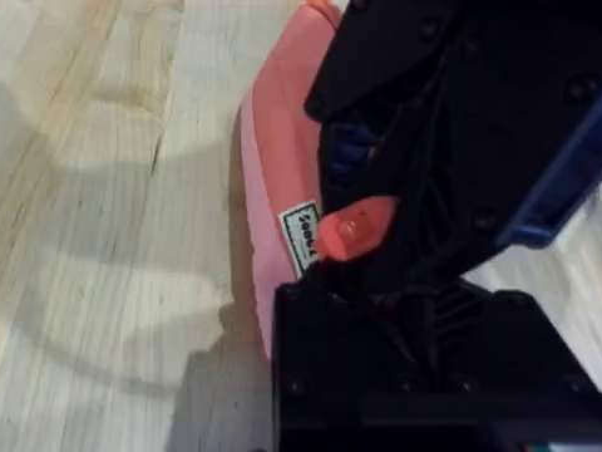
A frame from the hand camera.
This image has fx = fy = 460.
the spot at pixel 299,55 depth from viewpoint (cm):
23.8
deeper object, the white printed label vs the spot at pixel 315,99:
white printed label
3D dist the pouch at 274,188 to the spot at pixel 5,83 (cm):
17.6
